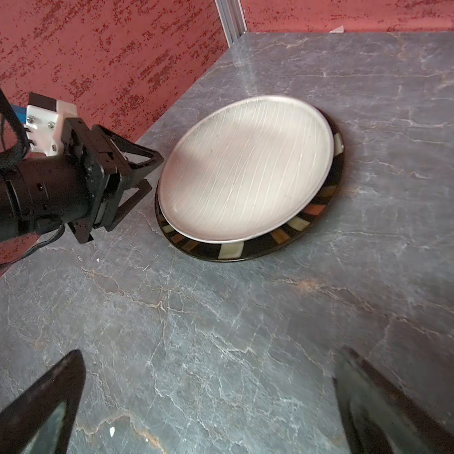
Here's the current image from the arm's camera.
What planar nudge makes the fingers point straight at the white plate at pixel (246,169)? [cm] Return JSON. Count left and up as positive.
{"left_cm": -5.1, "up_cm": 0.4}
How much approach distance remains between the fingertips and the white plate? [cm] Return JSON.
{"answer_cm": 22.7}
